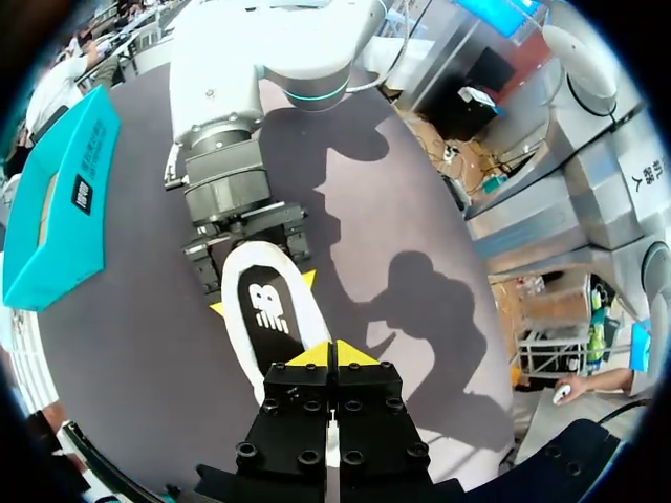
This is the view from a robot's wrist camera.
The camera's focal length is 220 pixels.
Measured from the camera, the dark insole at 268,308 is 8.8in away.
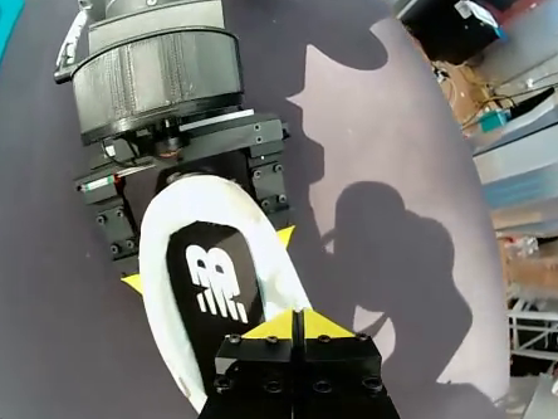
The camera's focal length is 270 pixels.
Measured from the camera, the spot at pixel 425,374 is 9.6in away.
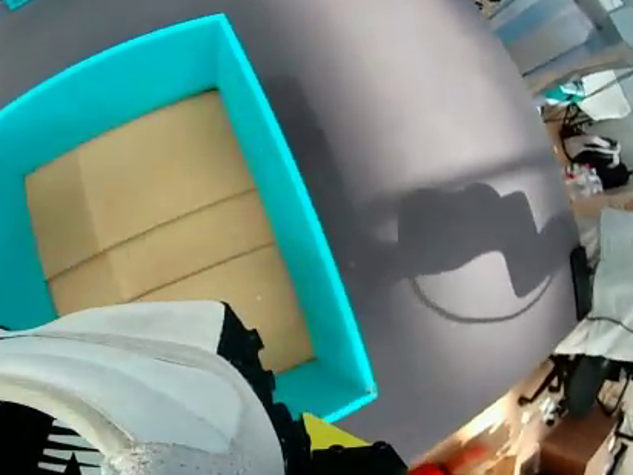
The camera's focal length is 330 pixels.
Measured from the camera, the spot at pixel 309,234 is 10.0in away.
